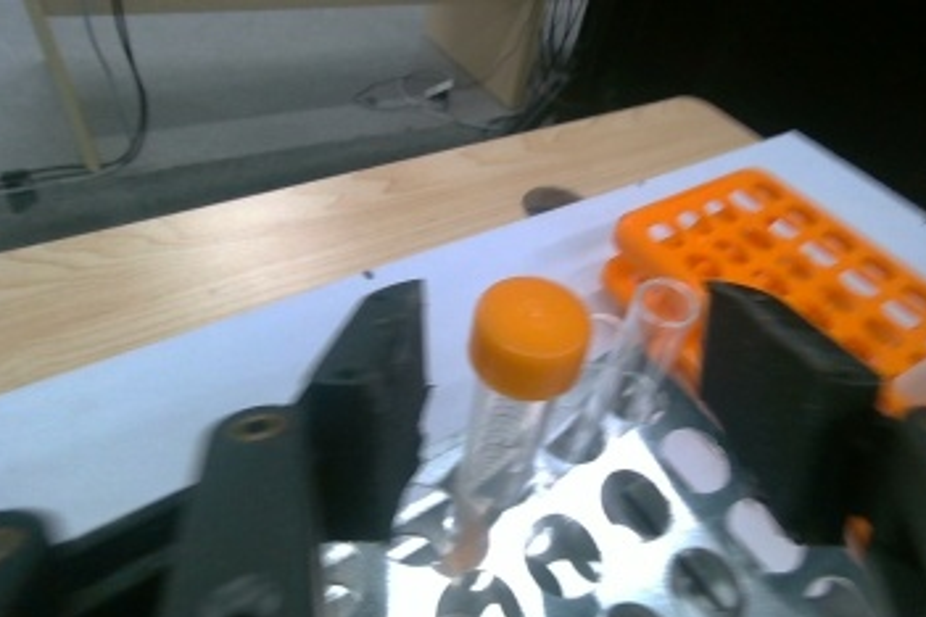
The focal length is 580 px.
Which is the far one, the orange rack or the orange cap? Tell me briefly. The orange rack, by depth.
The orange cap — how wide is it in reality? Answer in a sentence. It measures about 1.9 centimetres.
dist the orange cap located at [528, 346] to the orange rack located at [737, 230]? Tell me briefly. Approximately 21.6 centimetres.
